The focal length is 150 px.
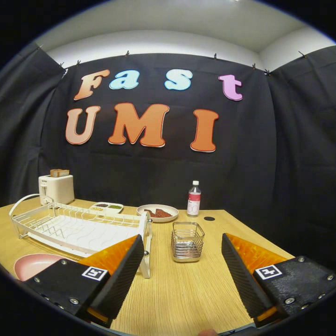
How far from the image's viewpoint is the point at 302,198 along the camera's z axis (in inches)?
24.07

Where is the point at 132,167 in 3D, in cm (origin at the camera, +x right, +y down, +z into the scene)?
(-21.1, -0.6, 87.3)

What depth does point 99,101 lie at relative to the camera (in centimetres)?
86.8

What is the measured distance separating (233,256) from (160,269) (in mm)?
258

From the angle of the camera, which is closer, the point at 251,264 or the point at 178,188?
the point at 251,264

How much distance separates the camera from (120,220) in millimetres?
523

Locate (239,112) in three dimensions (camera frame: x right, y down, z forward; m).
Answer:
(0.472, -0.440, 0.888)

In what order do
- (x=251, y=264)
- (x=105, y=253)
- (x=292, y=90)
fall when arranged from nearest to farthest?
(x=251, y=264) < (x=105, y=253) < (x=292, y=90)

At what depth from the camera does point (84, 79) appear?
2.835 ft

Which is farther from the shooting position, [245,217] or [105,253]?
[245,217]

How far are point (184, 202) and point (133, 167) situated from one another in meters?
0.380

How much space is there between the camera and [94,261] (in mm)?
83

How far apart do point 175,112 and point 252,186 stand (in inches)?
28.05

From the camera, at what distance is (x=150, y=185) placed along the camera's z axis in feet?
2.866

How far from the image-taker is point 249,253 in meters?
0.087

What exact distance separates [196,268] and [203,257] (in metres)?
0.056

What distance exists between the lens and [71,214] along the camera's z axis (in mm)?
506

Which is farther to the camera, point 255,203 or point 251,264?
point 255,203

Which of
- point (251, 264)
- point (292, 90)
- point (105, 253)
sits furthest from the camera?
point (292, 90)

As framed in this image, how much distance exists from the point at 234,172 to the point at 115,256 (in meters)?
0.905

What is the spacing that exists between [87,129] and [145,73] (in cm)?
59.4

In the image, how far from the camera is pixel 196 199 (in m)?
0.683

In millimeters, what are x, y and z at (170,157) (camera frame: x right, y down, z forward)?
(14, -66, 876)
